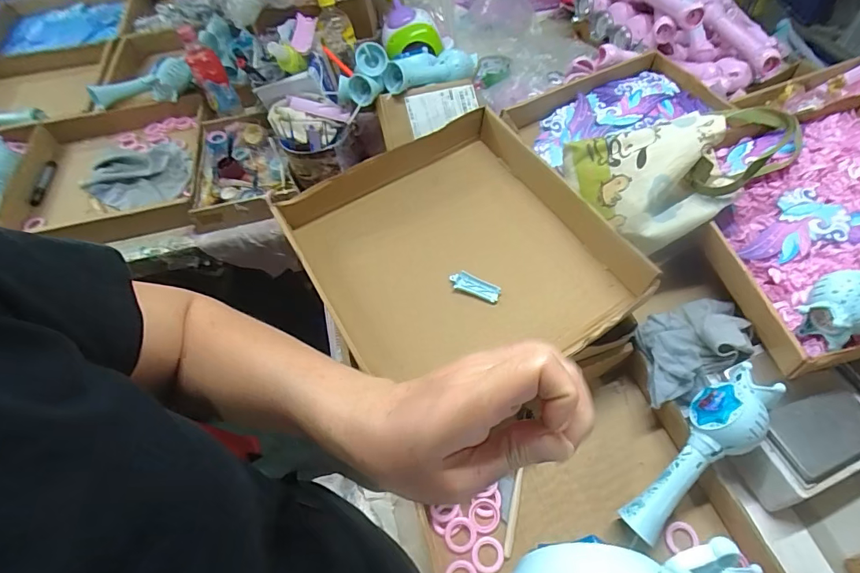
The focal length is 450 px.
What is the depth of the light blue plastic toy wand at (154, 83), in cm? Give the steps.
Edge pixels: (94, 108), (191, 71)
True size ≈ 23.5 cm
Apparent size = sqrt((191 - 94)^2 + (108 - 71)^2) = 104 px
Depth = focal length * true size / apparent size = 450 * 23.5 / 104 = 101.7 cm
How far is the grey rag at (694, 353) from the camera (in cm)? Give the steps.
Edge pixels: (640, 351), (750, 323)
True size ≈ 15.4 cm
Apparent size = sqrt((750 - 640)^2 + (351 - 323)^2) = 114 px
Depth = focal length * true size / apparent size = 450 * 15.4 / 114 = 60.8 cm
